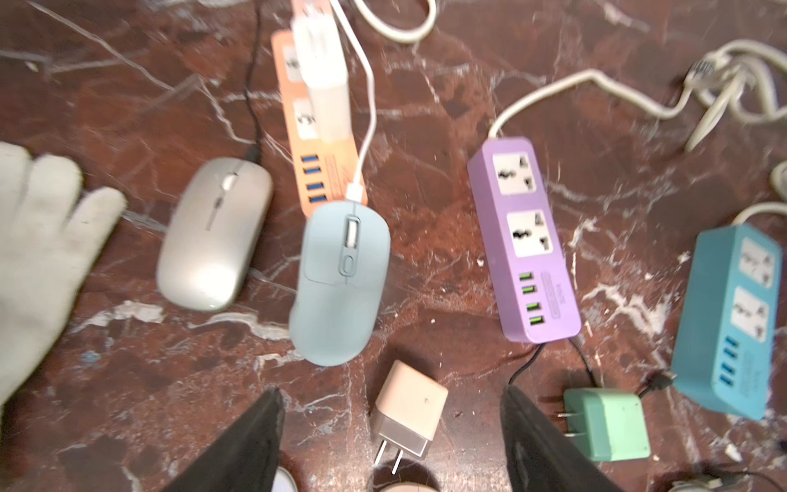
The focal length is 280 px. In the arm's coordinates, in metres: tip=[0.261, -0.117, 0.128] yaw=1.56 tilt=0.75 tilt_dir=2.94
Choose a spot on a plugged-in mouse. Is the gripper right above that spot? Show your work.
Plugged-in mouse: pixel (341, 281)
Where the gripper would land: (364, 359)
Gap right in the image: about -0.020 m
Gap up in the image: about 0.049 m
Image right, in the arm's axes = (cos(yaw), sin(yaw)) = (cos(1.56), sin(1.56)) = (0.011, 1.000)
Image up, in the arm's axes = (-sin(yaw), cos(yaw)) = (-1.000, 0.011)
Move = gap right * image right + gap up * image up = -0.020 * (0.011, 1.000) + 0.049 * (-1.000, 0.011) = (-0.049, -0.019) m
Goal = tip + move = (0.261, -0.117) + (-0.049, -0.019) = (0.212, -0.136) m
Distance to move = sqrt((-0.049)^2 + (-0.019)^2) = 0.053 m
Lined up (within 0.02 m)? 0.053 >= 0.02, so no
